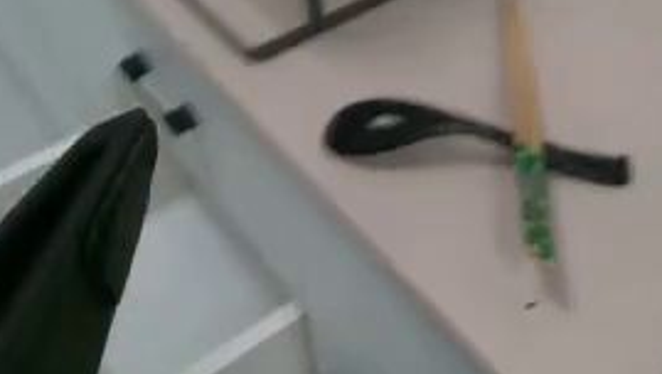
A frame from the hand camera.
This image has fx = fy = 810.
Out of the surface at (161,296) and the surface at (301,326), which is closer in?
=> the surface at (301,326)
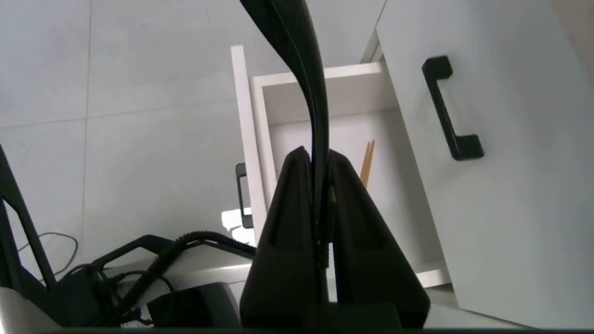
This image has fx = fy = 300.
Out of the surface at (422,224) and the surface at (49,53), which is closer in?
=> the surface at (422,224)
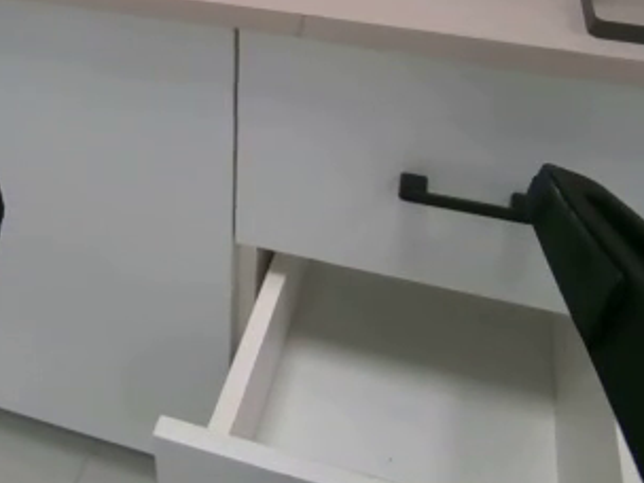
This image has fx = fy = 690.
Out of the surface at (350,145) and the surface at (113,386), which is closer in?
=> the surface at (350,145)
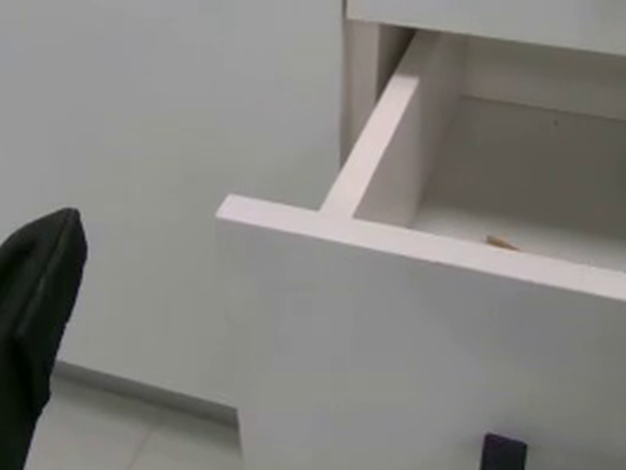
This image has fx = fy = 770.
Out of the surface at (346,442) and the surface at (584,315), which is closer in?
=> the surface at (584,315)
